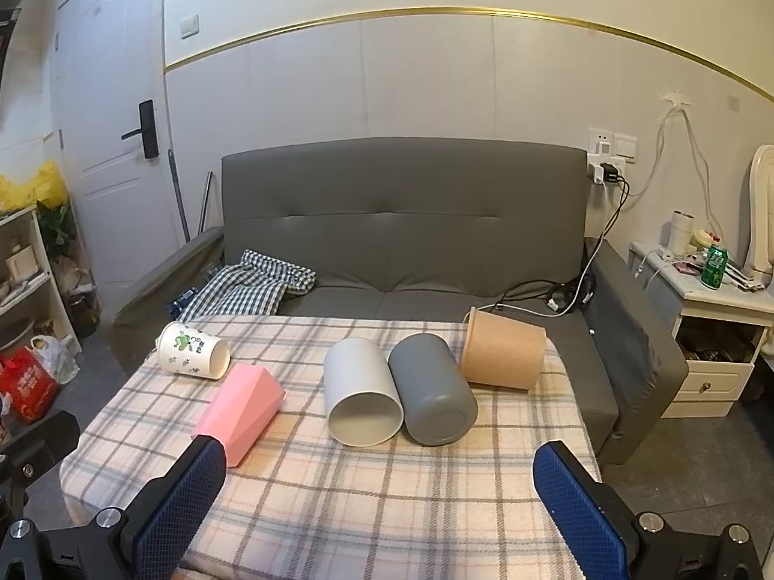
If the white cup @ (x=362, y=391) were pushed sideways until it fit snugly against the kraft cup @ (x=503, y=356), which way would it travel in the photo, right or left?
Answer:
right
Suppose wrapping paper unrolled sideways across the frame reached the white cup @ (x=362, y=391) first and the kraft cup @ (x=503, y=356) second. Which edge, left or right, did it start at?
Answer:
left
